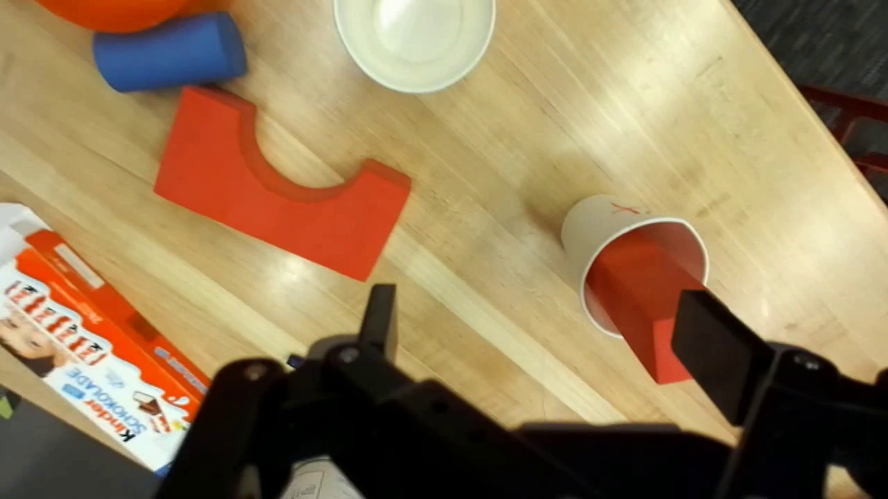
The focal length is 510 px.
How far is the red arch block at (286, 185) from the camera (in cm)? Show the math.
True span ≈ 14.9 cm
Endpoints: (171, 134), (391, 231)
Span in the image = √((391 - 171)² + (231 - 134)²) = 240 px
Depth = focal length × true span / span in the image = 510 × 14.9 / 240 = 31.7 cm
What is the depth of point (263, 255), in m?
0.389
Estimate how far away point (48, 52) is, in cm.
33.0
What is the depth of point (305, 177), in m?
0.366
